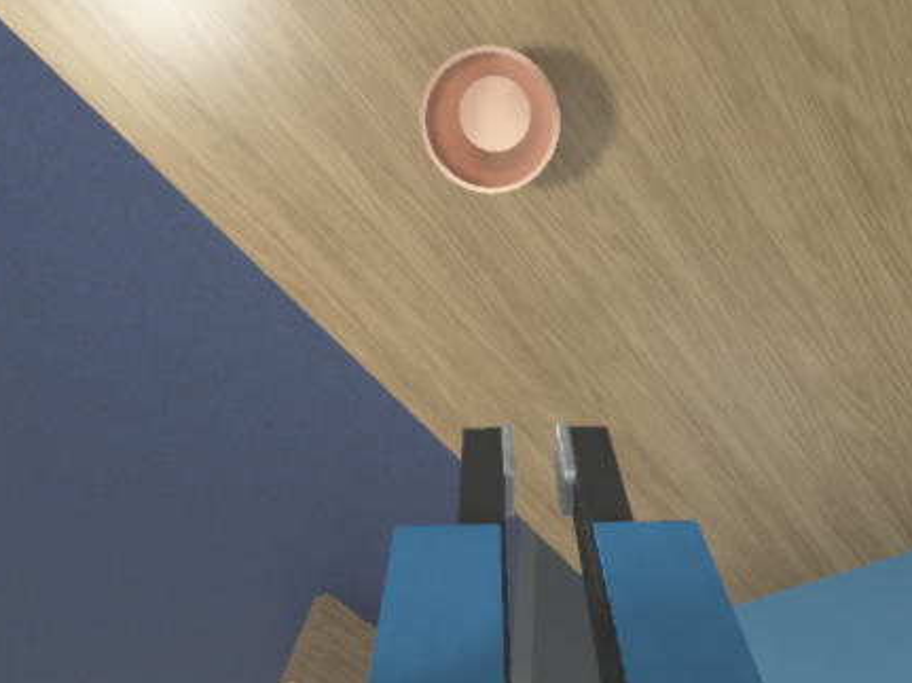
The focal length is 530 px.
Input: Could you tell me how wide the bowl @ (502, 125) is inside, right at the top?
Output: Around 3.2 in.
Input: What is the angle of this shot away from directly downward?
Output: Around 34 deg.
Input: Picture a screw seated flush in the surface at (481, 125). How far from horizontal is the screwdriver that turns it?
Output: Around 90 deg.
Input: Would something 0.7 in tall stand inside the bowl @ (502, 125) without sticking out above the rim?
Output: Yes.
